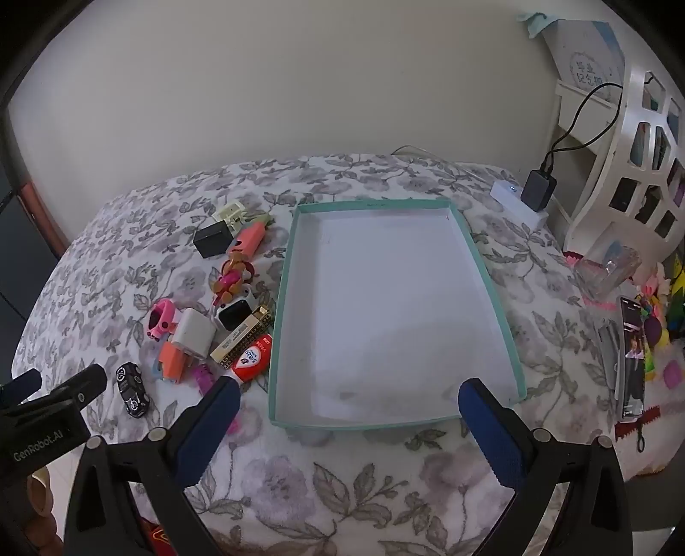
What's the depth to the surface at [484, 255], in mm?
Roughly 330 mm from the viewpoint.

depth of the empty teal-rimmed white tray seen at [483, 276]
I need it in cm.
The depth is 28.2 cm.

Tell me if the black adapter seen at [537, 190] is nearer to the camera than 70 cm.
yes

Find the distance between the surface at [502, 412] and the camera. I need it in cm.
About 7.3 cm from the camera.

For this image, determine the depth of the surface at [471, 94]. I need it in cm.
Roughly 38.6 cm.

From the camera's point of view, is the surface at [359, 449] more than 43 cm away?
no

